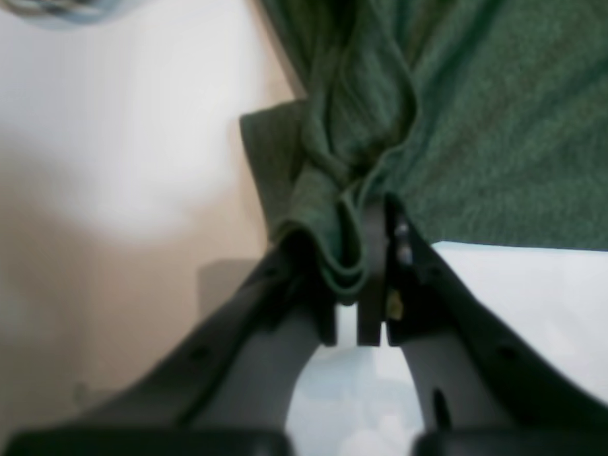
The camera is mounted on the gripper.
Q1. How far back from the lens is pixel (x=69, y=163) in centimeters? Round it. Format: JSON
A1. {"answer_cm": 16}

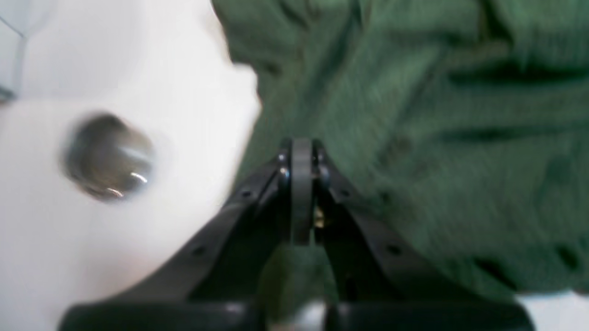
Q2. How far back from the lens is pixel (x=541, y=152) in centimeters? Round it. Format: JSON
A2. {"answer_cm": 15}

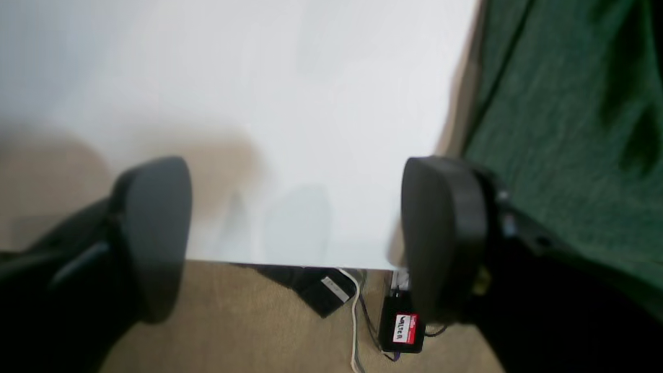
Q3. How far back from the lens is the t-shirt seen at (x=614, y=104) in centimeters? Round it. Format: JSON
A3. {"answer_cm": 17}

